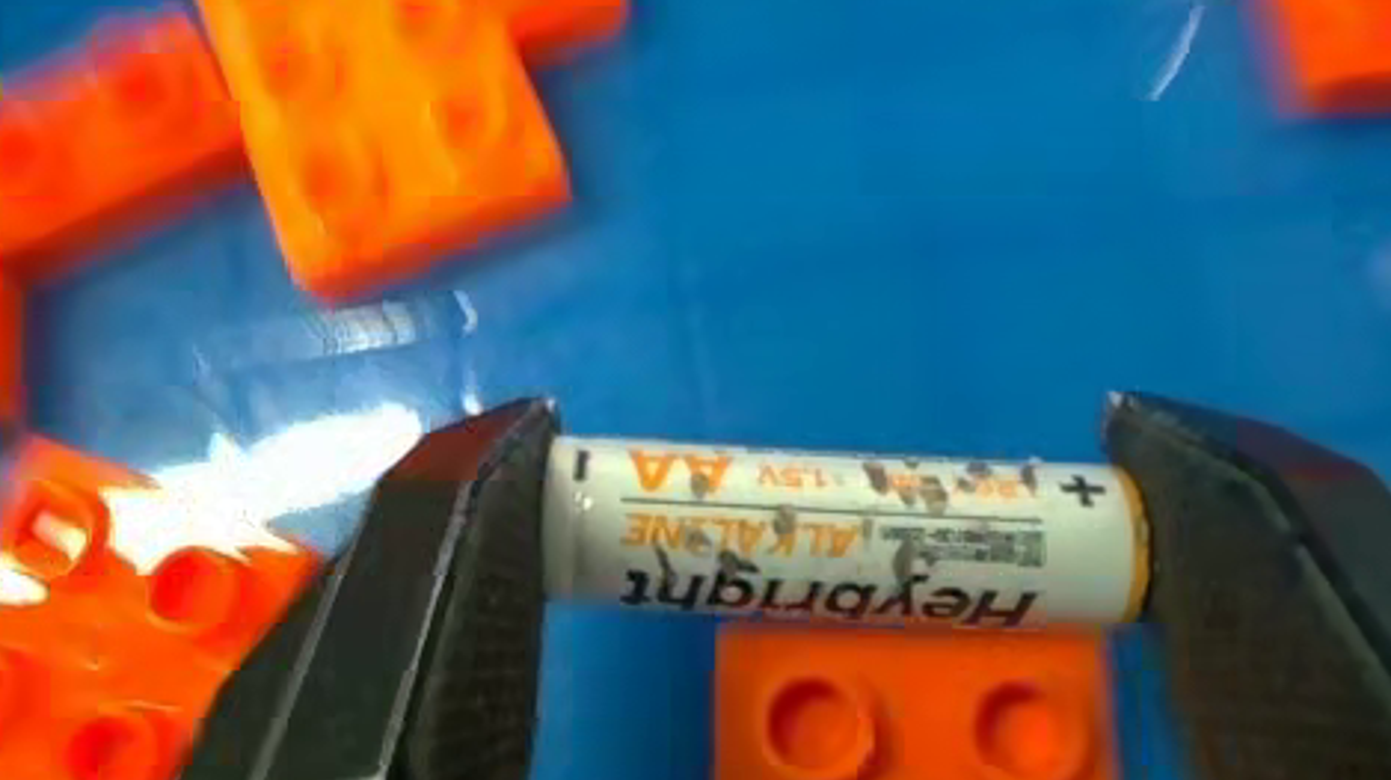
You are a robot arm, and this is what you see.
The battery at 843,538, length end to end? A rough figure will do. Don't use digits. Five centimetres
